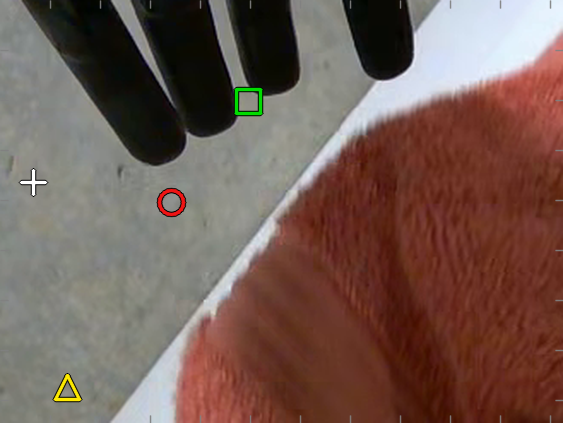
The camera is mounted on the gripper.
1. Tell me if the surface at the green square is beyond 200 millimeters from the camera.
yes
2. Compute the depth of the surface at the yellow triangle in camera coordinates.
477 millimeters
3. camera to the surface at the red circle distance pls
497 millimeters
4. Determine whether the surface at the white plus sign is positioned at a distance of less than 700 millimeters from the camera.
yes
